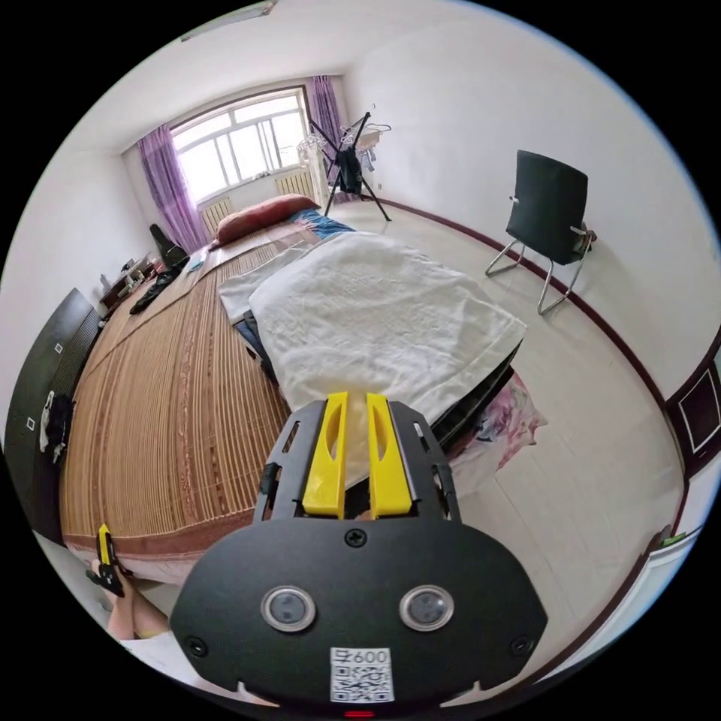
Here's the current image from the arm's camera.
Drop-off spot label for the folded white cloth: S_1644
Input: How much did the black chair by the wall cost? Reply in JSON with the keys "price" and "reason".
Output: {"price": null, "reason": "The photo can't show what the chair cost."}
Input: Work out how far the spot at pixel (x=508, y=256) is from the camera's viewpoint. Answer in inches. A rough figure will do.
Output: 67 in.
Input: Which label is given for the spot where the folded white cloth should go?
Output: The folded white cloth should go to the spot labelled S_1644.
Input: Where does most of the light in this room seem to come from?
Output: Most of the light seems to be daylight coming through the window.
Input: What's the depth to the spot at pixel (x=523, y=414)? Answer in inches. A rough figure will do.
Output: 12 in.
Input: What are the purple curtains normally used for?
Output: Covering the window to block light
Input: Give the depth of the spot @ (x=383, y=315) relative to the camera. Answer in inches. A rough figure will do.
Output: 10 in.
Input: Which one is closer to the lens, the spot at pixel (x=418, y=371) or the red pillow @ (x=258, y=215), in this image?
Output: The spot at pixel (x=418, y=371).
